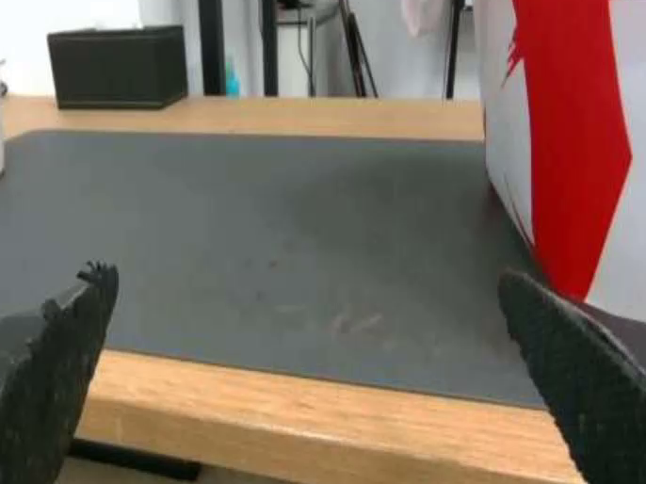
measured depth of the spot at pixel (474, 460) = 21.2cm
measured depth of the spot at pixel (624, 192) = 21.1cm
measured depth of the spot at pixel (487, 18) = 29.5cm
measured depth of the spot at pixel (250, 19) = 156.2cm
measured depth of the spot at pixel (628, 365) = 8.7cm
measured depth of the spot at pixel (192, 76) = 103.7cm
